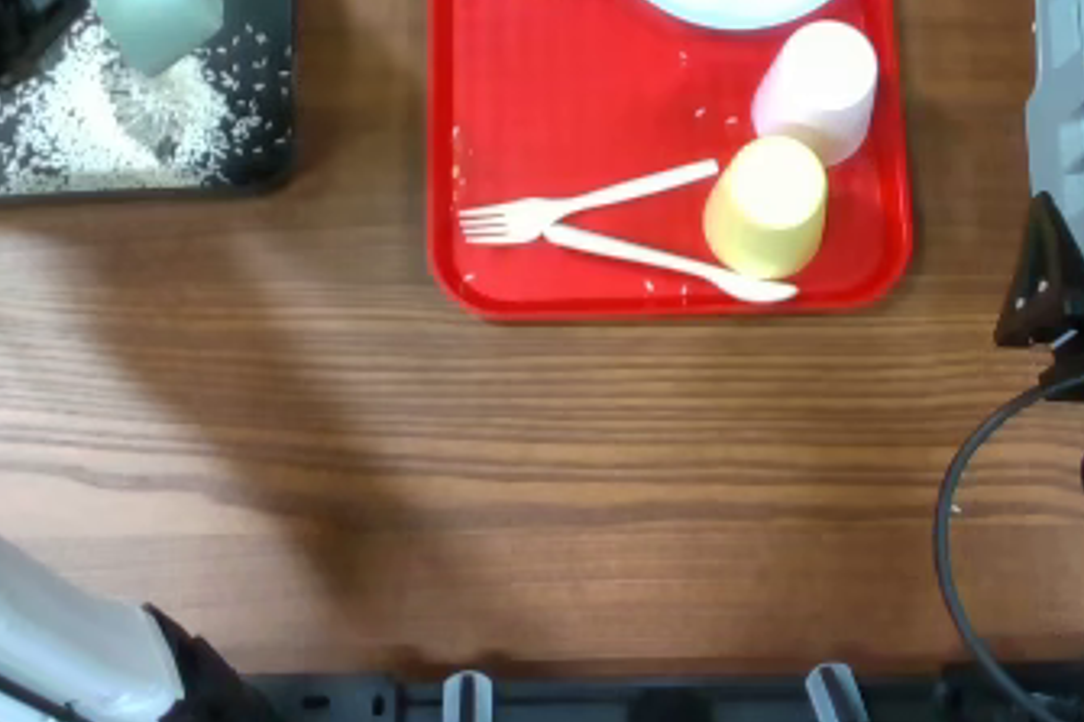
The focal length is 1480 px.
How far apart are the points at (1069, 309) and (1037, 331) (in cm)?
2.7
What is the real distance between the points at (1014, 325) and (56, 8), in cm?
50.3
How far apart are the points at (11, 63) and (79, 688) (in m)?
0.311
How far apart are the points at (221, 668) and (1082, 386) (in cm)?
44.6
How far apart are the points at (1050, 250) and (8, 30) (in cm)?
52.4
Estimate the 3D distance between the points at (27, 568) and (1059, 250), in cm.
48.9
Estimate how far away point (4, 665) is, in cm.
57.0
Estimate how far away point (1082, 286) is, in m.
0.703
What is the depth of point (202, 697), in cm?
69.7
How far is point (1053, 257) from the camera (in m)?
0.725
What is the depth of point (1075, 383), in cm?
72.8
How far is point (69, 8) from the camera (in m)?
0.740
